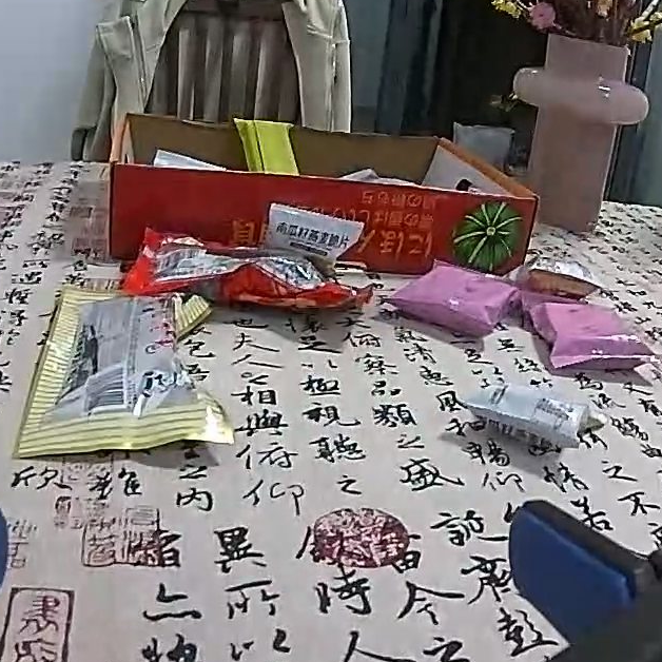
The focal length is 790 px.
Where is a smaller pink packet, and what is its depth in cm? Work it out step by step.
Pixel: (463, 302)
Edge pixels: (407, 284), (507, 314)
Apparent size = √((507 − 407)² + (314 − 284)²) = 104 px
Real size ≈ 6.8 cm
Depth = focal length × real size / apparent size = 790 × 6.8 / 104 = 51.7 cm
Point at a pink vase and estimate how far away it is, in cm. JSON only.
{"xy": [580, 92], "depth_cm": 71.4}
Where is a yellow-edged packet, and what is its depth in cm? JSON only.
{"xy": [112, 387], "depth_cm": 35.4}
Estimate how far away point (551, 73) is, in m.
0.740
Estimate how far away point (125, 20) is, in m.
1.410
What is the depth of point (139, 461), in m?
0.329
